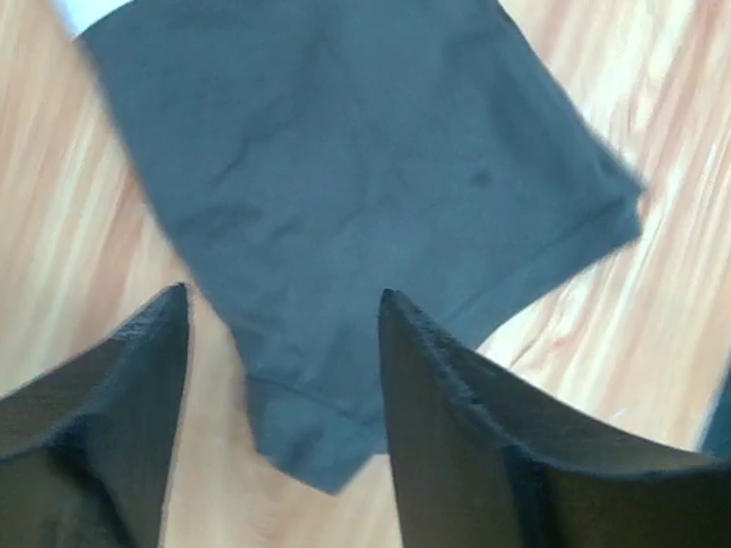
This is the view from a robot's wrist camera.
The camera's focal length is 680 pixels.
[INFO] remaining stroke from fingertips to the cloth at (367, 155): 11.6 centimetres.
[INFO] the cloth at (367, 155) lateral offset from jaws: Right: 3.3 centimetres.
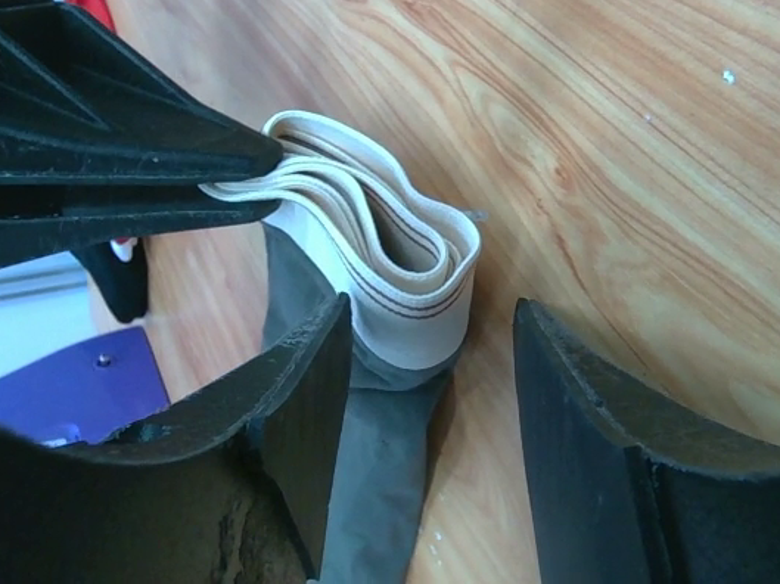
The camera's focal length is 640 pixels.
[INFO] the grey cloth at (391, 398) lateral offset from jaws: Left: 1.3 centimetres.
